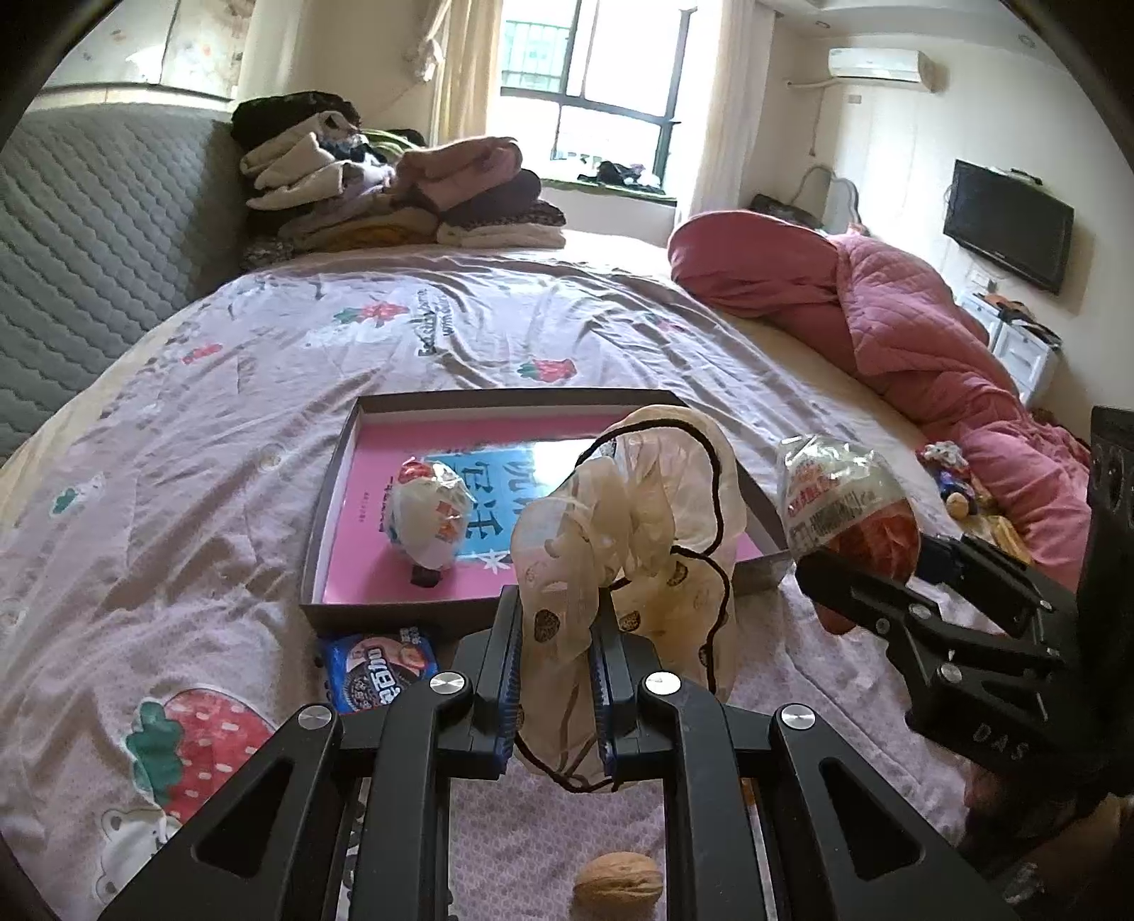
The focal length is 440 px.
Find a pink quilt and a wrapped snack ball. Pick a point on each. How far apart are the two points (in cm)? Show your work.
Pink quilt: pixel (906, 348), depth ≈ 54.4 cm
Wrapped snack ball: pixel (429, 513), depth ≈ 23.2 cm
Gap across the image ≈ 70.7 cm
Depth gap = 54.4 - 23.2 = 31.2 cm
Total distance = √(gap across the image² + depth gap²) = √(70.7² + 31.2²) = 77.3 cm
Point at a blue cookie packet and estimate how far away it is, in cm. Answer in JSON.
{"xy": [378, 667], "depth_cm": 18.0}
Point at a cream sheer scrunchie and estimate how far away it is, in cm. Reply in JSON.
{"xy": [638, 538], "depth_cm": 11.4}
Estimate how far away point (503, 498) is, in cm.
31.3
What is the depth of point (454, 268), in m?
0.792
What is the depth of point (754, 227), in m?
0.764
